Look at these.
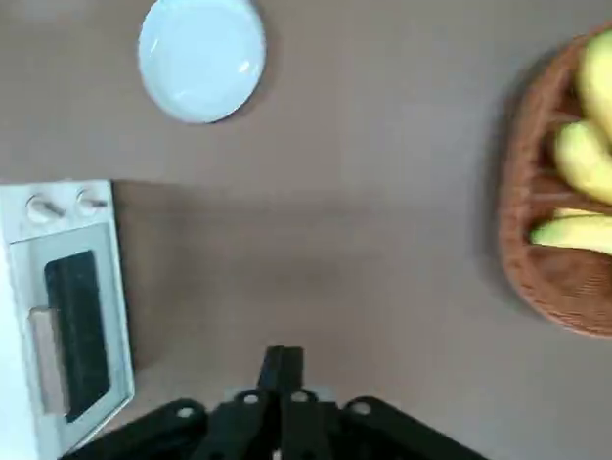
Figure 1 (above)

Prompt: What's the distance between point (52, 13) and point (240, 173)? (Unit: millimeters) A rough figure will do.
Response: 365 mm

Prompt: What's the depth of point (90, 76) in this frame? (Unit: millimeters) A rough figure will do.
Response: 549 mm

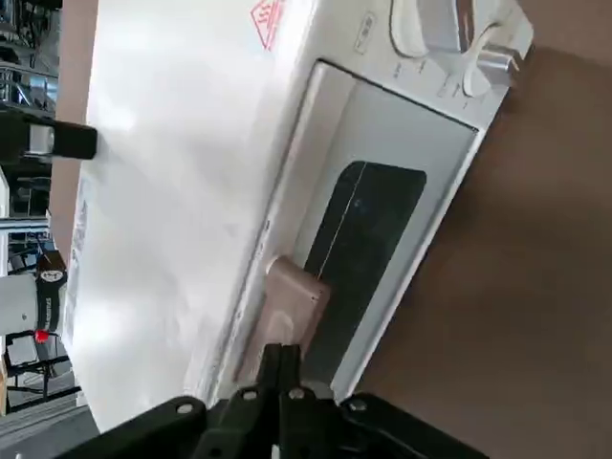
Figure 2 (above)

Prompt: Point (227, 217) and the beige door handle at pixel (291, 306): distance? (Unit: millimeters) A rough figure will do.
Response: 44 mm

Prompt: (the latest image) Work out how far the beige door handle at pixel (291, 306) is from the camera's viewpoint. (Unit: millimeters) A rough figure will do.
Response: 148 mm

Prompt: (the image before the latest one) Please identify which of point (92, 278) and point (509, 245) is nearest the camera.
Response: point (509, 245)

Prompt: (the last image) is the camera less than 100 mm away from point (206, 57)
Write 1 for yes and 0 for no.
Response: 0

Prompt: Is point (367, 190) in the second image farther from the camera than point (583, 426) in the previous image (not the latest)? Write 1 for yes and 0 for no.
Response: 0

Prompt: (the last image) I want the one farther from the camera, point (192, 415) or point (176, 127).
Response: point (176, 127)

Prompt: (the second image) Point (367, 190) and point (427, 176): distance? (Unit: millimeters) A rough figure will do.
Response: 60 mm

